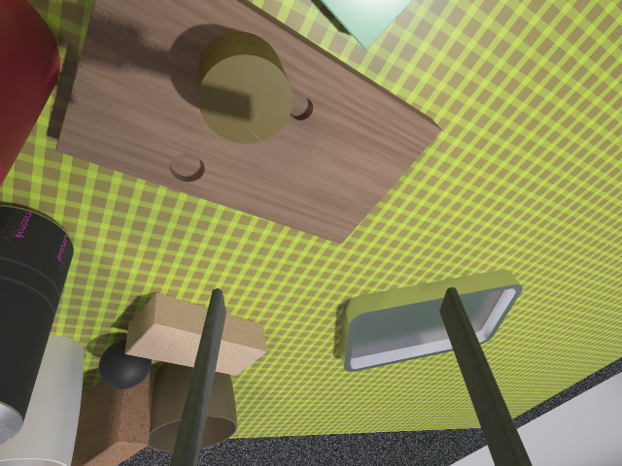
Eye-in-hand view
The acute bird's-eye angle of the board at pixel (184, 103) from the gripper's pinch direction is 33°.
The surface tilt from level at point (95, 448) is 90°.
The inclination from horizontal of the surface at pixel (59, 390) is 86°.
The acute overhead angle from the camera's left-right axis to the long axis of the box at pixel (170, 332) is 43°.
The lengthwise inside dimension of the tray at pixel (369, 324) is 6.9 inches.
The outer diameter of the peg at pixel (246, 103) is 1.7 inches.
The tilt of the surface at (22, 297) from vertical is 0°.
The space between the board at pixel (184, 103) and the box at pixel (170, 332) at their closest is 4.5 inches.
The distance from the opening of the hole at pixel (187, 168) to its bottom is 0.2 inches.
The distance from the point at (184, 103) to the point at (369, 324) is 11.8 inches.
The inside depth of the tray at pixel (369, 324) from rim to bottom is 0.5 inches.
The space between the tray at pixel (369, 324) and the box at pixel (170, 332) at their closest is 3.2 inches.
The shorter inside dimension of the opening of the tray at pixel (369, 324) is 4.3 inches.
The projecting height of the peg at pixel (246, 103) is 1.2 inches.
